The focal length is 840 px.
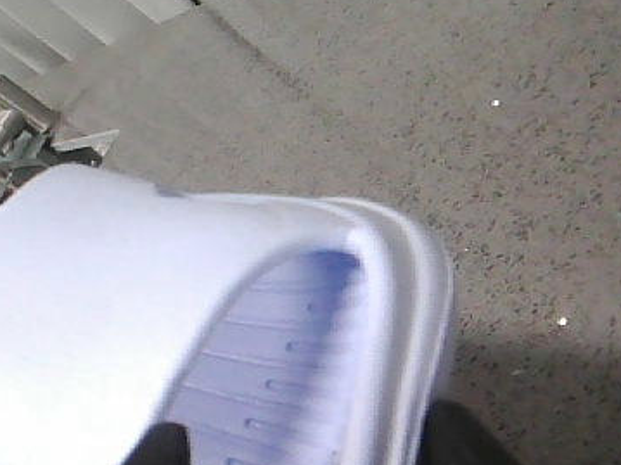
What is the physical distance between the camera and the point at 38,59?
1302 mm

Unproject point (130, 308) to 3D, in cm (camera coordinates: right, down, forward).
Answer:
(-3.2, 1.3, 14.9)

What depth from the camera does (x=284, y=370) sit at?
0.167m

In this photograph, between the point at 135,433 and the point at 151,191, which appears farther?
the point at 151,191

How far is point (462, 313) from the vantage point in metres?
0.368

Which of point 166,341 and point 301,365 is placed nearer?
point 166,341

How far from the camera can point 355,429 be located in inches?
4.47

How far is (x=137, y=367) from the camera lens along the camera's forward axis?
0.139m

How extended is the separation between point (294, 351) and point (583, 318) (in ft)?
0.611

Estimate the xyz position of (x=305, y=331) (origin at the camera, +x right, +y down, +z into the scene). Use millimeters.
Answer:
(-1, 20, 168)

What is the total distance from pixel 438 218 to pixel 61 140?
2.506ft

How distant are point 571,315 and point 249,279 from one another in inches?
8.39

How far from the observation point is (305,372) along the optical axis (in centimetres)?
16.5

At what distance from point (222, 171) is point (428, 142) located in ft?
0.734

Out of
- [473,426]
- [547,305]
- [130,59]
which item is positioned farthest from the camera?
[130,59]

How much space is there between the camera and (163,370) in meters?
0.136

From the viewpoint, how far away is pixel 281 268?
17.4cm

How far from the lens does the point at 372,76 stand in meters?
0.560

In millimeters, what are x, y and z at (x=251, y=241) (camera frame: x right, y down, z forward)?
(-10, 2, 150)

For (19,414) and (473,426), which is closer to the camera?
(473,426)

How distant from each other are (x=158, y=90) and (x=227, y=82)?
0.164 metres

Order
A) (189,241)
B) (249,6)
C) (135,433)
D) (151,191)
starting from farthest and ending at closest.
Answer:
1. (249,6)
2. (151,191)
3. (189,241)
4. (135,433)

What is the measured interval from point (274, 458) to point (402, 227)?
52 millimetres
